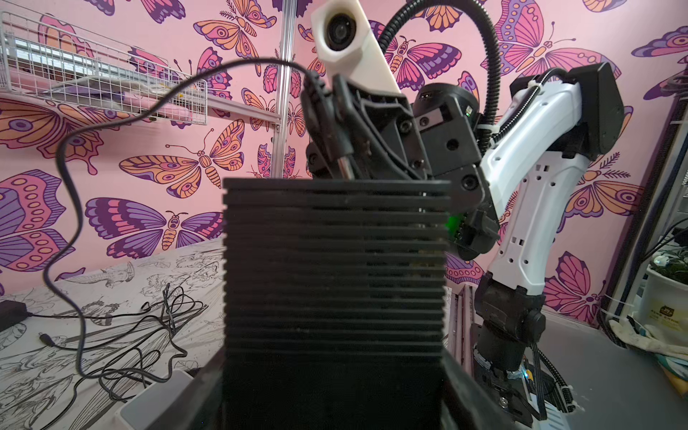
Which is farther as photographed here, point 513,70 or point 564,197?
point 513,70

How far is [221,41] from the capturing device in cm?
70.6

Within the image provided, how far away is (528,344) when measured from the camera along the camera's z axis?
14.10 inches

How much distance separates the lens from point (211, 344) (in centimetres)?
39.0

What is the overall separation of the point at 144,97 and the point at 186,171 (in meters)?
0.278

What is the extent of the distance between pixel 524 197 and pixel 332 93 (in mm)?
404

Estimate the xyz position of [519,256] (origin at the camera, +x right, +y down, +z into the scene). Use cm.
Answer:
(28.2, 6.4, 35.9)

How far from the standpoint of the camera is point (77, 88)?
1.187 feet

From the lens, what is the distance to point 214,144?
29.47 inches

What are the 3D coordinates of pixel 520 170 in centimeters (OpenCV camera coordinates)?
(21.7, -4.2, 27.4)

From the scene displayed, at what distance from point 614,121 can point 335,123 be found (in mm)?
421

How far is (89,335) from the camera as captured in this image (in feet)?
1.221

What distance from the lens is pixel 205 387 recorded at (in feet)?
0.227

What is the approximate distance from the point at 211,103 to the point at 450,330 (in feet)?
2.624

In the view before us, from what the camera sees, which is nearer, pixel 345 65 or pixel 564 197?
pixel 345 65

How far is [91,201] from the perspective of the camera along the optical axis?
52.1 cm

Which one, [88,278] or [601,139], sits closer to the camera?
[601,139]

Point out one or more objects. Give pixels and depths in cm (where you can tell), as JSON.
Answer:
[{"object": "switch", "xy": [335, 268]}, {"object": "black plug", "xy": [327, 123], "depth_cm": 7.8}]
